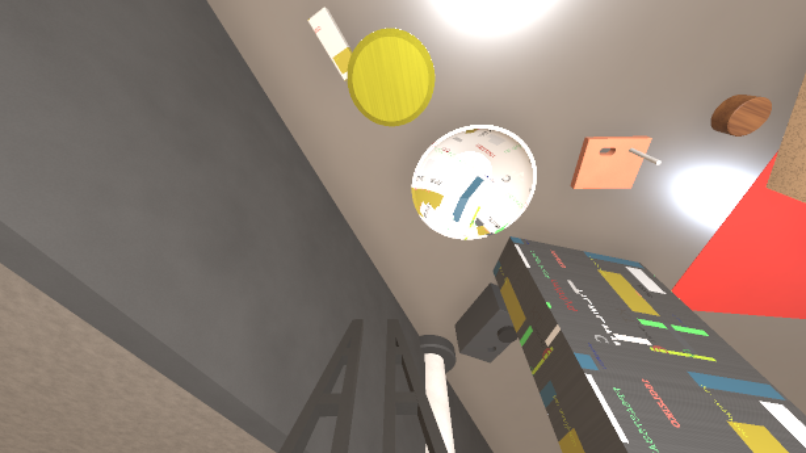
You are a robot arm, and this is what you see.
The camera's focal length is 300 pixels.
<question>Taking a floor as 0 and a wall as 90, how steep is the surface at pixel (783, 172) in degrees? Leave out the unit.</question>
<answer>90</answer>
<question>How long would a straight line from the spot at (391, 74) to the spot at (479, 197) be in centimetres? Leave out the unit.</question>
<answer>21.5</answer>
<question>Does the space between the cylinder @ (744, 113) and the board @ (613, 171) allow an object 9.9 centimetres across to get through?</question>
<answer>No.</answer>
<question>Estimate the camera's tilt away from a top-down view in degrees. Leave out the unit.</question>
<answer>31</answer>
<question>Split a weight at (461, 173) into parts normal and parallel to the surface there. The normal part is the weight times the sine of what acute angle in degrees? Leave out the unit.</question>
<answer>90</answer>
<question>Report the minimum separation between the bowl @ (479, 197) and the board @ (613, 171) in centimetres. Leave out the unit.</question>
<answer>6.5</answer>
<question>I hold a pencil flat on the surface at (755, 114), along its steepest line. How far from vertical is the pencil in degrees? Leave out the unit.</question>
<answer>90</answer>
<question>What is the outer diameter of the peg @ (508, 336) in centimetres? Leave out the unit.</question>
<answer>2.7</answer>
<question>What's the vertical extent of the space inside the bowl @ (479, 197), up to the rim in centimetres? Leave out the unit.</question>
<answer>3.6</answer>
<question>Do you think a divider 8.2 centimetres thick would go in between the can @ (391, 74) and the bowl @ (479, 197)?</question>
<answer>No.</answer>
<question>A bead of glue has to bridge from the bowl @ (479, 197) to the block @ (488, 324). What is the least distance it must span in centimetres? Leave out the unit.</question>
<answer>10.8</answer>
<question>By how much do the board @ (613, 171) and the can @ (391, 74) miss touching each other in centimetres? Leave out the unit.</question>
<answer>18.7</answer>
